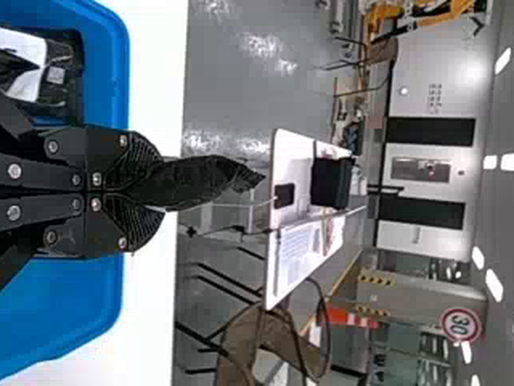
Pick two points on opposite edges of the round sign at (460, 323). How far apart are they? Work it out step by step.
Physical size ~ 42.8 cm
Opposite edges: (460, 309), (460, 341)
Apparent size = 341 - 309 = 32 px
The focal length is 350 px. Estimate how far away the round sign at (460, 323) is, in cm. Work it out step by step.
Depth = focal length * physical size / apparent size = 350 * 42.8 / 32 = 468.1 cm
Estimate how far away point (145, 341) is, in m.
0.531
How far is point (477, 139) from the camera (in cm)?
809.4
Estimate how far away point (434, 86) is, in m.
8.284
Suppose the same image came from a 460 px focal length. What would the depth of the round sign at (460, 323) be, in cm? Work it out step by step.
Depth = focal length * physical size / apparent size = 460 * 42.8 / 32 = 615.2 cm
